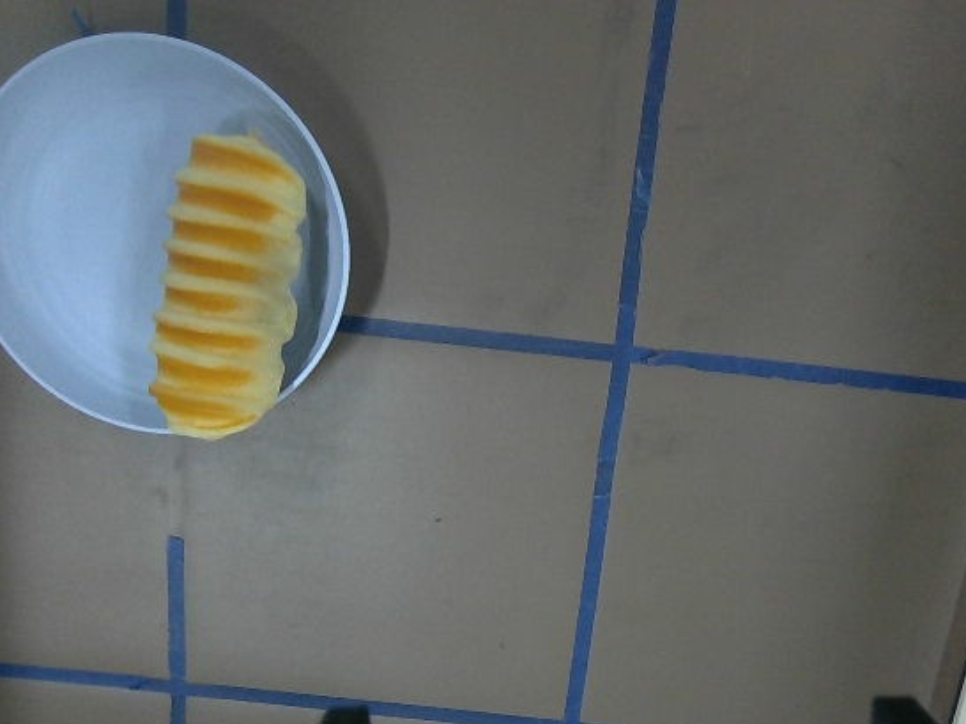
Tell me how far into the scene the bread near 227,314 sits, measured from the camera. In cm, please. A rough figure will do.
Looks like 40cm.
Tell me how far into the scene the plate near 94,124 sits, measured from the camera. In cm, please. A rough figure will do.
Looks like 42cm.
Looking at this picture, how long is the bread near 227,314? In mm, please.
I'd say 149mm.
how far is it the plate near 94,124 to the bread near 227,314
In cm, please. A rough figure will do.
The distance is about 13cm.
